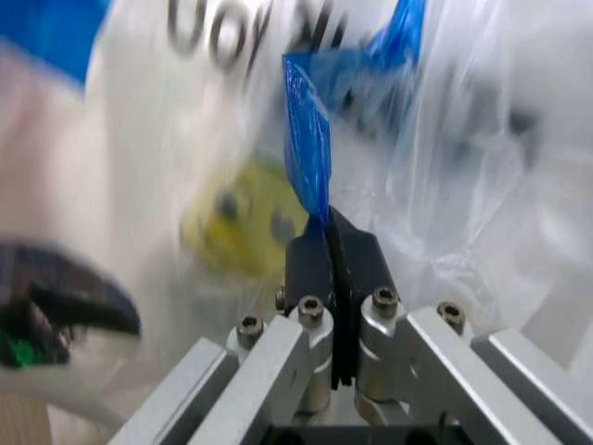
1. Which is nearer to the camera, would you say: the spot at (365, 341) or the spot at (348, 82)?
The spot at (365, 341).
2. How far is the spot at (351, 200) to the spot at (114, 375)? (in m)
0.197 m.
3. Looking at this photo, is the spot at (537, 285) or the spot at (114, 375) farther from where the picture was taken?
The spot at (114, 375).
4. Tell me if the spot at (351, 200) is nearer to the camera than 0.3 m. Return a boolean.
True
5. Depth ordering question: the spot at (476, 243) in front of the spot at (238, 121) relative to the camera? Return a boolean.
True
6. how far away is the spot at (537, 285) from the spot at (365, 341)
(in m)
0.109 m.
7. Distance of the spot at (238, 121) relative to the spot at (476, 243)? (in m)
0.146 m.
